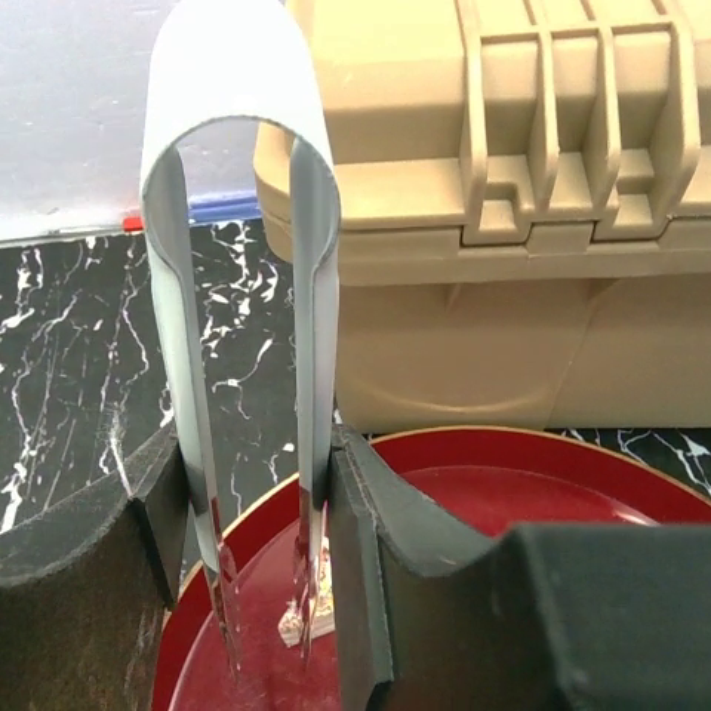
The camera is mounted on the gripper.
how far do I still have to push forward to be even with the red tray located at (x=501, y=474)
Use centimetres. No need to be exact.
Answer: 8
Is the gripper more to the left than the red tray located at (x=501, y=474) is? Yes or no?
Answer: yes
